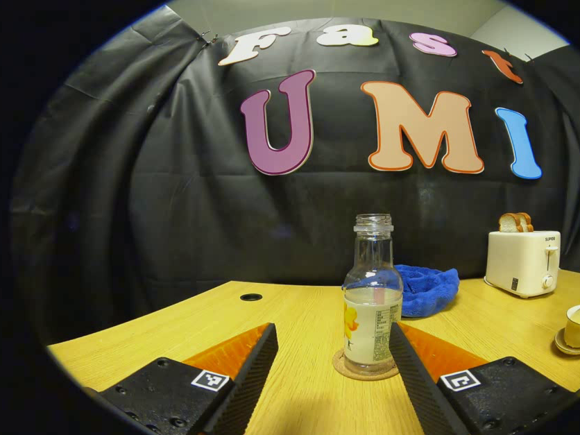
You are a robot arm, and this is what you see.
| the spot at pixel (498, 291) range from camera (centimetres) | 31.3 |
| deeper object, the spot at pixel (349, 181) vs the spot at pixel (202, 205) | spot at pixel (202, 205) |
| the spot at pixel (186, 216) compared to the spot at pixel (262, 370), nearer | spot at pixel (262, 370) |
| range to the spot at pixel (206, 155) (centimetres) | 62.0 |
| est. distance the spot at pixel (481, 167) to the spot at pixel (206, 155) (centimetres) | 78.2 |
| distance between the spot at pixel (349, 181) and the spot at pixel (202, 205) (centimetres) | 41.0 |
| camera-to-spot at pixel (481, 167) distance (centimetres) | 41.1 |
